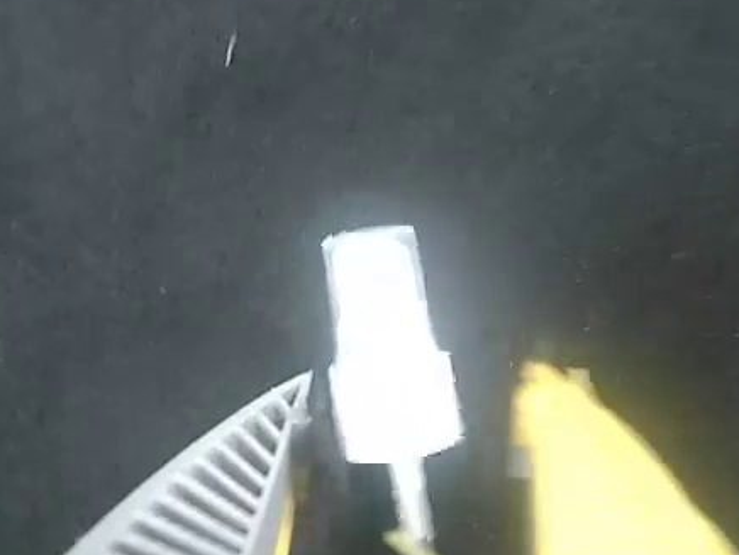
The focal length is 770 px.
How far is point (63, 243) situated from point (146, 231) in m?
0.015

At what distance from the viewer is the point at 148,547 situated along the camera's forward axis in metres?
0.092

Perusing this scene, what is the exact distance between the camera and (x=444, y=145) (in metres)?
0.146

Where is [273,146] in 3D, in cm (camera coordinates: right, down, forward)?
(-1.8, -2.4, 14.5)

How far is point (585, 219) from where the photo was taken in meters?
0.150

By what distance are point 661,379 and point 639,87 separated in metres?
0.059

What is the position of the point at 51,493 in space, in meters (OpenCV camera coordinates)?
(-0.063, 0.043, 0.156)

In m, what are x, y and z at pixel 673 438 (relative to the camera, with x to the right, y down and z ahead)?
(0.065, 0.034, 0.161)

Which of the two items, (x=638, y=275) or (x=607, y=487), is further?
(x=638, y=275)

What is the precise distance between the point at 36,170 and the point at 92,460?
0.187ft

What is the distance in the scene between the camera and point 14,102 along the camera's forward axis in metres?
0.141

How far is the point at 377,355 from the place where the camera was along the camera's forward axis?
0.119m

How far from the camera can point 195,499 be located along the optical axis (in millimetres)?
100

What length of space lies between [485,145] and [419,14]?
0.027m

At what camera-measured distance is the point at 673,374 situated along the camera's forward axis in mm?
158

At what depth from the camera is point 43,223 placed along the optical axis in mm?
146

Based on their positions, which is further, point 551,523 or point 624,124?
point 624,124

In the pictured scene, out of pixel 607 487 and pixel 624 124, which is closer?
pixel 607 487

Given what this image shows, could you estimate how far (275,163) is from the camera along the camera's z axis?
145 mm

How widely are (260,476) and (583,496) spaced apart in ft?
0.144

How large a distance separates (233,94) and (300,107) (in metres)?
0.012
